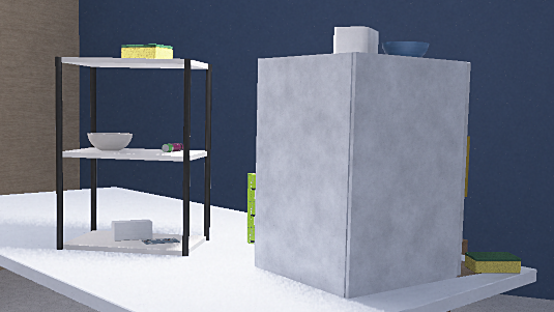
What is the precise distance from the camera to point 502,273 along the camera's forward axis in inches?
58.76

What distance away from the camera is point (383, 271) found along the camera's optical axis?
131.8cm

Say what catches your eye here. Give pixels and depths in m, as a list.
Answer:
- bowl [405, 48]: 1.392 m
- sponge [493, 262]: 1.488 m
- block [132, 229]: 1.715 m

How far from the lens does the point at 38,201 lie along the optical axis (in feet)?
7.943

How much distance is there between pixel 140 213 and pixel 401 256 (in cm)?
110.9

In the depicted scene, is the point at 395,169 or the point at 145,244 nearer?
the point at 395,169

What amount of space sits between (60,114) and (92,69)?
22.2 centimetres

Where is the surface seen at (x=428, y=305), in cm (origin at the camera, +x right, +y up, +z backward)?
(27.7, -27.3, -125.4)

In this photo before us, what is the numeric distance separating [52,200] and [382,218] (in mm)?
1520

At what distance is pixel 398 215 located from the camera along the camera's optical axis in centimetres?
133.0

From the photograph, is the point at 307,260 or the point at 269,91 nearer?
the point at 307,260

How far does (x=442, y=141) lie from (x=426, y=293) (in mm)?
307

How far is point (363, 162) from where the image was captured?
1.267m

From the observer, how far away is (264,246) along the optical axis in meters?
1.479

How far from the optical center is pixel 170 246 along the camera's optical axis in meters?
1.655

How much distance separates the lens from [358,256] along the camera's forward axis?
1276mm

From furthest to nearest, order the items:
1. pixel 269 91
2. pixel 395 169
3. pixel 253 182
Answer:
pixel 253 182
pixel 269 91
pixel 395 169

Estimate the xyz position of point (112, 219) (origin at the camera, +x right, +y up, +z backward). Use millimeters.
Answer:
(-497, -191, -2089)
